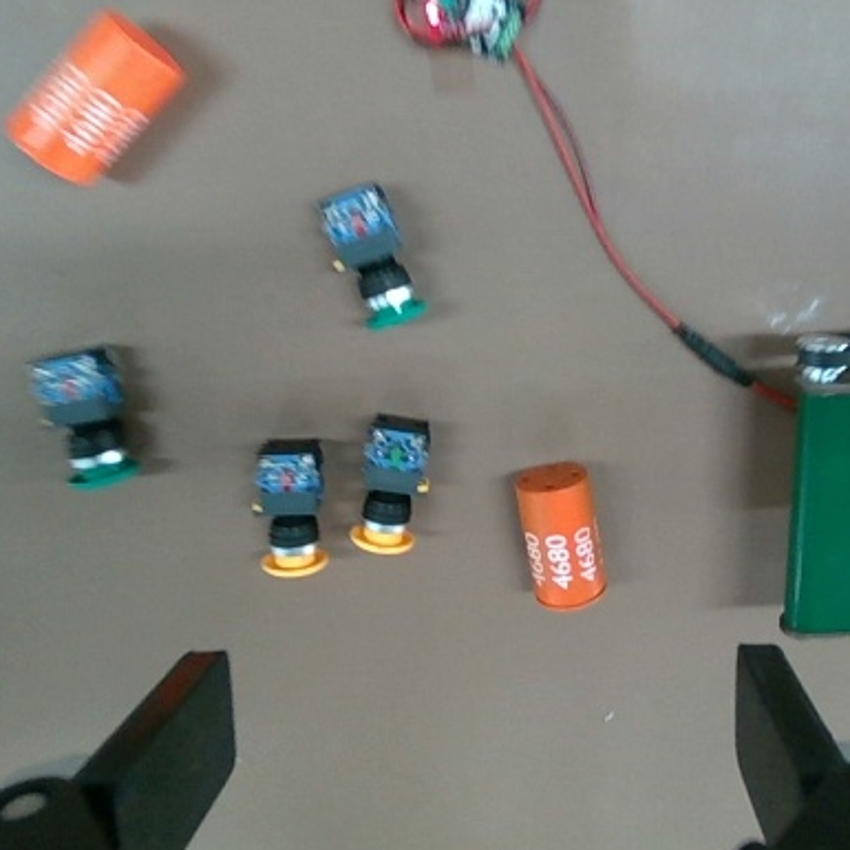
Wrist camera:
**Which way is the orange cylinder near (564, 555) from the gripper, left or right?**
right

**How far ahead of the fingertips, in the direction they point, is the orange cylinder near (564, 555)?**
13.3 in

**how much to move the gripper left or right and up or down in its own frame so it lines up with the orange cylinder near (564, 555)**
0.9 in right / 3.7 in down

